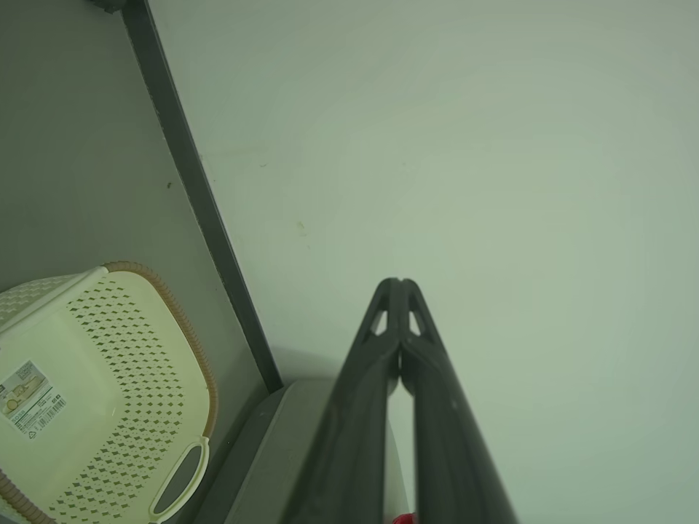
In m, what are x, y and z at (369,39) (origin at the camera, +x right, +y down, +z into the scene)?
(0.033, -0.347, 0.558)

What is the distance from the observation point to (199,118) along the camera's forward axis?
672mm

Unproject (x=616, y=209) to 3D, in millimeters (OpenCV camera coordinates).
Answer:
(474, -96, 570)

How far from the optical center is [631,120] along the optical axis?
50.9 cm

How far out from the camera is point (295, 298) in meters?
0.804

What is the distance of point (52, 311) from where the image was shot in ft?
1.080

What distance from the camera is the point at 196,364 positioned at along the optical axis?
53.2cm

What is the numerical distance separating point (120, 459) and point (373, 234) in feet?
1.748

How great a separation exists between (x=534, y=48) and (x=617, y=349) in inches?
24.45

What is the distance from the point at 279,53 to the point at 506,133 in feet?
1.291

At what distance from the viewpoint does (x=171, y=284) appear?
2.253ft

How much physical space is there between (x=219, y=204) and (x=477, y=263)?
52.6 centimetres

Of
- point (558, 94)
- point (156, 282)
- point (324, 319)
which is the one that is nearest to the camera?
point (156, 282)

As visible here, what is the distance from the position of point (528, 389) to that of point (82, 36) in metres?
1.056

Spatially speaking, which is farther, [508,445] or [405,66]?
[508,445]

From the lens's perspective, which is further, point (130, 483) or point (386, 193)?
point (386, 193)

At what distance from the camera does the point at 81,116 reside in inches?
21.58

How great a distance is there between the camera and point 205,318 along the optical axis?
2.520 feet

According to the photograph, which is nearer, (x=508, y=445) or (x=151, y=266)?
(x=151, y=266)

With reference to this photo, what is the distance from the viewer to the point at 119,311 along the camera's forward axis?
19.34 inches

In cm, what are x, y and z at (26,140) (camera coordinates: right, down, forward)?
(-40.1, -15.2, 47.5)

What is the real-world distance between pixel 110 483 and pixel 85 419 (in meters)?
0.096

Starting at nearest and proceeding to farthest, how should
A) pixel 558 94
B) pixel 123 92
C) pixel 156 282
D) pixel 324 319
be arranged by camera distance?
1. pixel 156 282
2. pixel 558 94
3. pixel 123 92
4. pixel 324 319
